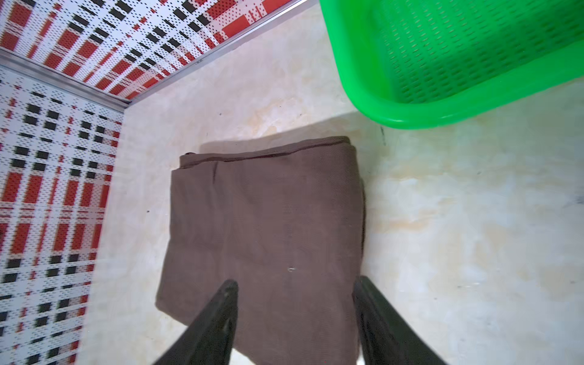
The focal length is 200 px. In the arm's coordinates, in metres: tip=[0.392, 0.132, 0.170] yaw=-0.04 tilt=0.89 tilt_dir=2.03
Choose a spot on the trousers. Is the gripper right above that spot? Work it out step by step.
Trousers: at (265, 214)
Where the gripper would land: (366, 267)
Gap right in the picture ≈ -0.115 m
Gap up in the picture ≈ 0.056 m
Picture right, in the arm's axes = (cos(yaw), sin(yaw)) = (cos(-0.04), sin(-0.04)) = (0.999, -0.040)
Picture up, in the arm's axes = (-sin(yaw), cos(yaw)) = (0.040, 0.999)
Move = gap right × picture right + gap up × picture up = -0.115 × (0.999, -0.040) + 0.056 × (0.040, 0.999) = (-0.113, 0.061) m
Target = tip + move = (0.392, 0.132) + (-0.113, 0.061) = (0.279, 0.193) m
Length of the move = √((-0.113)² + 0.061²) = 0.128 m
Lined up (within 0.02 m)? 0.128 ≥ 0.02, so no
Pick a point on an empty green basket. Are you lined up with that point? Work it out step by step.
Empty green basket: at (410, 119)
Where the gripper would land: (366, 267)
Gap right in the picture ≈ 0.059 m
Gap up in the picture ≈ 0.101 m
Picture right, in the arm's axes = (cos(yaw), sin(yaw)) = (cos(-0.04), sin(-0.04)) = (0.999, -0.040)
Picture up, in the arm's axes = (-sin(yaw), cos(yaw)) = (0.040, 0.999)
Move = gap right × picture right + gap up × picture up = 0.059 × (0.999, -0.040) + 0.101 × (0.040, 0.999) = (0.063, 0.099) m
Target = tip + move = (0.392, 0.132) + (0.063, 0.099) = (0.455, 0.231) m
Length of the move = √(0.063² + 0.099²) = 0.117 m
Lined up (within 0.02 m)? 0.117 ≥ 0.02, so no
